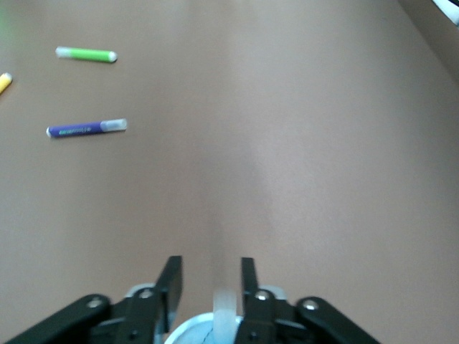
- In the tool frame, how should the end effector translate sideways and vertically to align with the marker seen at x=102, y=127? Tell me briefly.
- Move 17.9 centimeters to the left and 9.9 centimeters up.
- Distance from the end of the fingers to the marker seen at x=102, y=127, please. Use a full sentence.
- The Euclidean distance from the gripper fingertips to the marker seen at x=102, y=127 is 33.5 centimeters.
